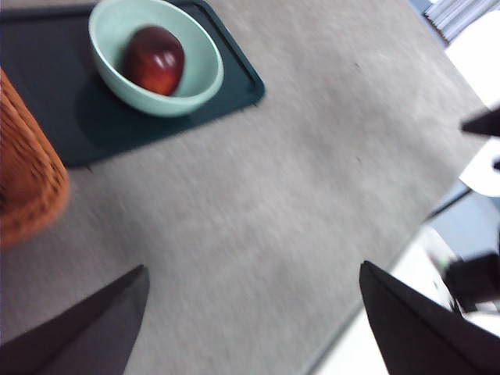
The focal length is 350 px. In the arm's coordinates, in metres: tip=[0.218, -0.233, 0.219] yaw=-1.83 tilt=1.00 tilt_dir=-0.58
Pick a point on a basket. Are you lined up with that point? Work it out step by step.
Basket: pixel (33, 176)
Going straight down, the gripper lands at: (142, 351)
Offset right in the picture ~ -0.099 m
Offset up in the picture ~ 0.092 m
Picture right, in the arm's axes = (cos(yaw), sin(yaw)) = (cos(-1.83), sin(-1.83)) = (-0.256, -0.967)
Picture up, in the arm's axes = (-sin(yaw), cos(yaw)) = (0.967, -0.256)
Move = offset right * picture right + offset up * picture up = -0.099 * (-0.256, -0.967) + 0.092 * (0.967, -0.256) = (0.114, 0.072) m
New position = tip + move = (0.218, -0.233) + (0.114, 0.072) = (0.332, -0.161) m
Distance to move = sqrt(0.114**2 + 0.072**2) = 0.135 m
Lined up (within 0.02 m)? 0.135 >= 0.02, so no
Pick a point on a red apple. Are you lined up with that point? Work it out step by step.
Red apple: pixel (153, 58)
Going straight down, the gripper lands at: (142, 351)
Offset right in the picture ~ -0.044 m, ignoring height (the point only appears right of the landing spot because of the viewpoint)
Offset up in the picture ~ 0.231 m
Picture right, in the arm's axes = (cos(yaw), sin(yaw)) = (cos(-1.83), sin(-1.83)) = (-0.256, -0.967)
Picture up, in the arm's axes = (-sin(yaw), cos(yaw)) = (0.967, -0.256)
Move = offset right * picture right + offset up * picture up = -0.044 * (-0.256, -0.967) + 0.231 * (0.967, -0.256) = (0.235, -0.017) m
New position = tip + move = (0.218, -0.233) + (0.235, -0.017) = (0.453, -0.250) m
Distance to move = sqrt(0.235**2 + (-0.017)**2) = 0.236 m
Lined up (within 0.02 m)? 0.236 >= 0.02, so no
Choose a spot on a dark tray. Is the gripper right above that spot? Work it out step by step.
Dark tray: pixel (89, 126)
Going straight down, the gripper lands at: (142, 351)
Offset right in the picture ~ -0.082 m
Offset up in the picture ~ 0.179 m
Picture right, in the arm's axes = (cos(yaw), sin(yaw)) = (cos(-1.83), sin(-1.83)) = (-0.256, -0.967)
Picture up, in the arm's axes = (-sin(yaw), cos(yaw)) = (0.967, -0.256)
Move = offset right * picture right + offset up * picture up = -0.082 * (-0.256, -0.967) + 0.179 * (0.967, -0.256) = (0.194, 0.033) m
New position = tip + move = (0.218, -0.233) + (0.194, 0.033) = (0.412, -0.200) m
Distance to move = sqrt(0.194**2 + 0.033**2) = 0.197 m
Lined up (within 0.02 m)? 0.197 >= 0.02, so no
